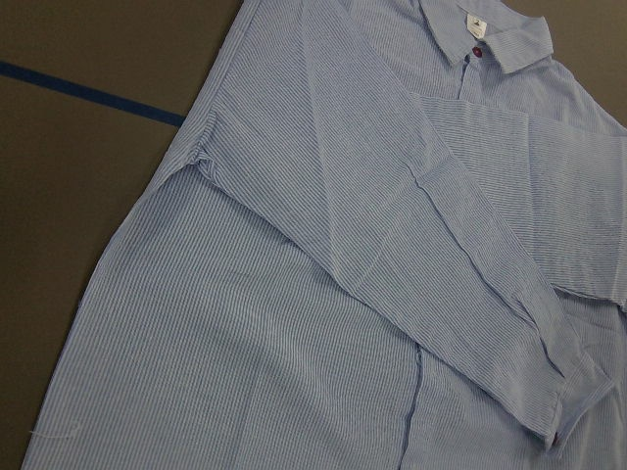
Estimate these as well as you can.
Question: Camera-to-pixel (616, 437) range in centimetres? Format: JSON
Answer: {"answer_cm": 46}

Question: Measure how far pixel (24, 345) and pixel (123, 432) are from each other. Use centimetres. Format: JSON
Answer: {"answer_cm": 8}

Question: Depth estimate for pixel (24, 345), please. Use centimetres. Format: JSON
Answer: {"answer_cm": 29}

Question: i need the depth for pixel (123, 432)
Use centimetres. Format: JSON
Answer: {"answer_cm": 30}

